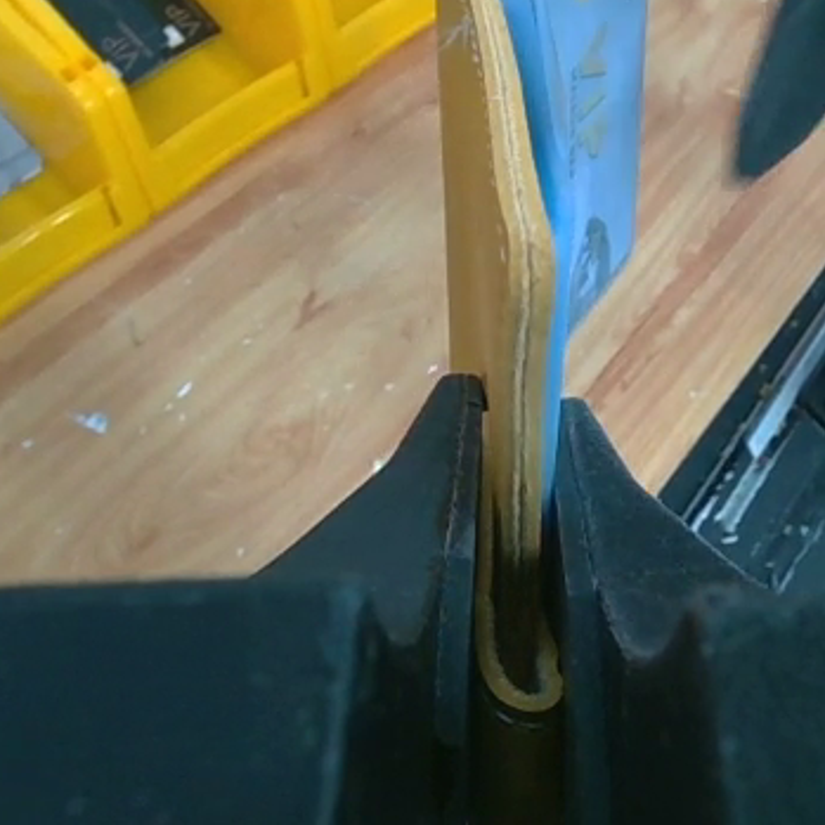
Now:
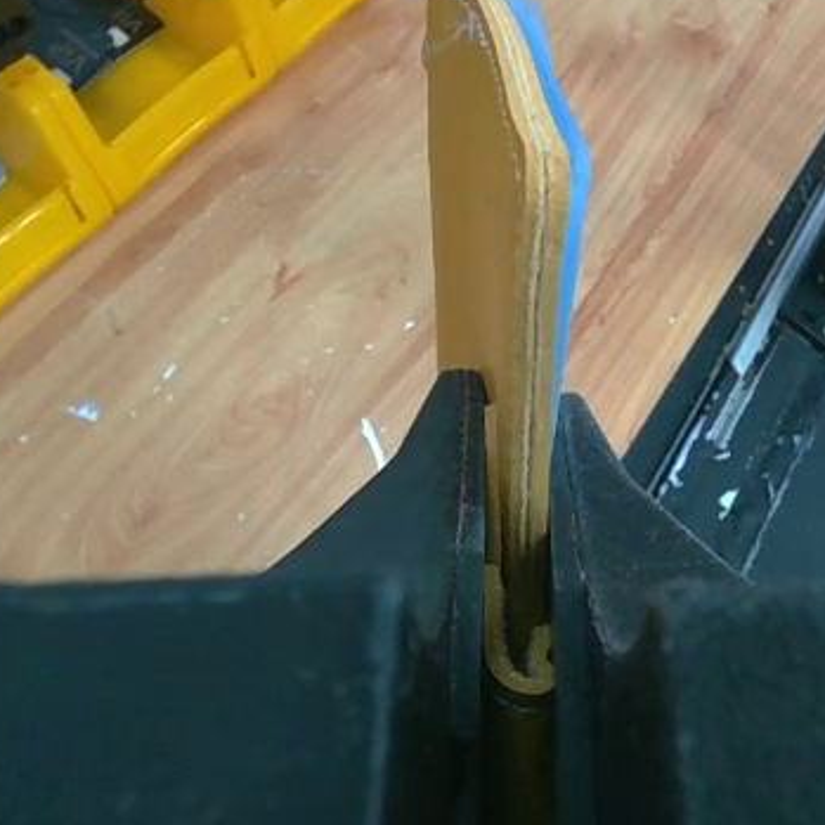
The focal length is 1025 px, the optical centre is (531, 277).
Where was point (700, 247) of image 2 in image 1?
[728, 321]
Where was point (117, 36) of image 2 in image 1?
[172, 36]
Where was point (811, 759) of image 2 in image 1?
on the gripper
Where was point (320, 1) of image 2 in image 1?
[382, 27]
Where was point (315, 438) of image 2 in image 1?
[326, 475]
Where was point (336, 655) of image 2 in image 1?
on the gripper
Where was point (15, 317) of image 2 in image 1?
[33, 315]
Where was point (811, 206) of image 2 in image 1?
out of view
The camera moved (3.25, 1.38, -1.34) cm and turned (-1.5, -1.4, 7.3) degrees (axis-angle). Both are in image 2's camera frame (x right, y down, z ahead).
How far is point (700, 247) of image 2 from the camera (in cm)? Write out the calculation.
Same point in image 1: (728, 321)
Lens distortion: small
Without the rotation = (728, 321) rotated by (1.5, 1.4, -7.3) degrees = (756, 267)
Disparity in x = 756 - 700 = 56 px
Pixels from centre = 756 - 531 = 225 px
Depth = (focal length × move right - pixels from centre × move ahead) / disparity = (1025 × 3.25 - 225 × (-1.34)) / 56 = (3331.25 - (-301.5)) / 56 = 3632.75 / 56 = 64.9 cm
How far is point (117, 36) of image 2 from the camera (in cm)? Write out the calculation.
Same point in image 1: (172, 36)
Lens distortion: small
Without the rotation = (172, 36) rotated by (1.5, 1.4, -7.3) degrees = (169, 56)
Disparity in x = 169 - 117 = 52 px
Pixels from centre = 169 - 531 = -362 px
Depth = (focal length × move right - pixels from centre × move ahead) / disparity = (1025 × 3.25 - (-362) × (-1.34)) / 52 = (3331.25 - 485.08) / 52 = 2846.17 / 52 = 54.7 cm
